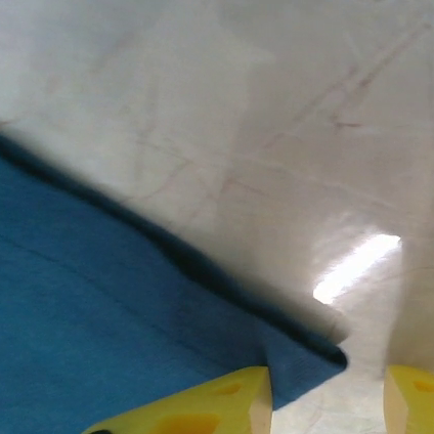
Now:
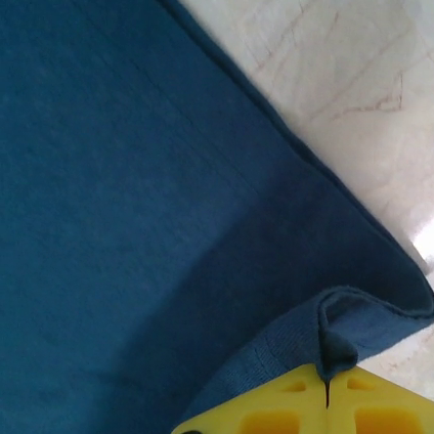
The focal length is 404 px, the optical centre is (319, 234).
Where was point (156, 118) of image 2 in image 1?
out of view
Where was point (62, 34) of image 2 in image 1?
out of view
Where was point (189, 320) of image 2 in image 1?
out of view
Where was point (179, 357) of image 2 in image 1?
out of view
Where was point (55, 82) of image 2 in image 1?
out of view
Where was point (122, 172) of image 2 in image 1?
out of view
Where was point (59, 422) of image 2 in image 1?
out of view
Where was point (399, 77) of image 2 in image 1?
out of view
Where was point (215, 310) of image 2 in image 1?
out of view
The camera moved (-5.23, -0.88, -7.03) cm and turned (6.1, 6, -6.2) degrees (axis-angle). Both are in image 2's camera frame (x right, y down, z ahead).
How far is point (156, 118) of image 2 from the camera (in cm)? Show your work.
Same point in image 1: out of view, so can't triangulate
Estimated depth ≈ 12.4 cm
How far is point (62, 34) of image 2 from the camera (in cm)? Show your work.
Same point in image 1: out of view, so can't triangulate
Estimated depth ≈ 11.5 cm
